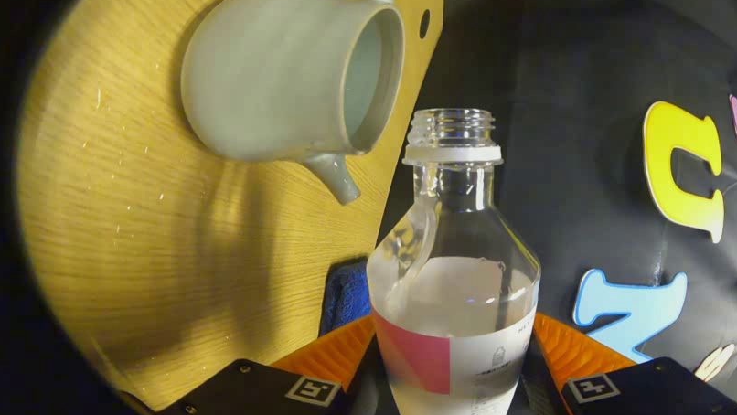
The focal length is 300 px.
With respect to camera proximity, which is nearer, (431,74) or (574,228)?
(574,228)

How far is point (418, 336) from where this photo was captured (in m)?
0.074

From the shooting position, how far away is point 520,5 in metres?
0.389

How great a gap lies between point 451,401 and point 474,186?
0.087 metres

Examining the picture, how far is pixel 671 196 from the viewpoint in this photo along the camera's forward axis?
12.05 inches

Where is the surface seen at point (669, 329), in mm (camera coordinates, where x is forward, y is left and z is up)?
(305, -593, -334)

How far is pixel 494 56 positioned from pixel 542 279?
46.9 cm

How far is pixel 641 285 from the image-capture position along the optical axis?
334mm

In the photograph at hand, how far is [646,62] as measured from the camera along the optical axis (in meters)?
0.325

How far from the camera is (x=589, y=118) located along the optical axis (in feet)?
1.242

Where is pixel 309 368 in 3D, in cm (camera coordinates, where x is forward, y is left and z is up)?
(8.6, 2.5, -6.3)

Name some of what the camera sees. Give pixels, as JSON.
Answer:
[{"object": "clear water bottle", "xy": [453, 285]}, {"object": "wood-grain worktop", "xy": [138, 230]}]

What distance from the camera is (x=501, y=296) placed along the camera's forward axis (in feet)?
0.227

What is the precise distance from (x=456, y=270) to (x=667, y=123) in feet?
2.064

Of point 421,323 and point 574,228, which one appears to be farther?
point 574,228

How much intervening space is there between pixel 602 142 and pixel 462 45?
34.2 cm

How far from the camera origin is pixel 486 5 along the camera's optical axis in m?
0.412
